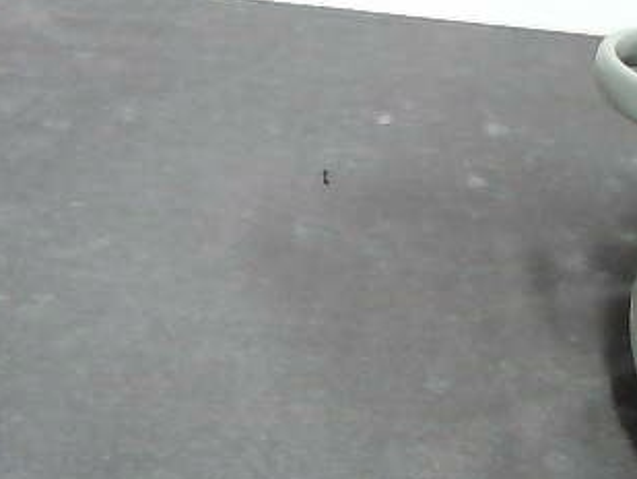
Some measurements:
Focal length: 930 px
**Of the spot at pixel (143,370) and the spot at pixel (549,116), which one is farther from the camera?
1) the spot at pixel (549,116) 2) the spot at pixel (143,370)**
1

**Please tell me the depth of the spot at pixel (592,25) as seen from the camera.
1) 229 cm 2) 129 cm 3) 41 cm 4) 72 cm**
4

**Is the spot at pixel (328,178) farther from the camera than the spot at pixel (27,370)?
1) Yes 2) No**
1

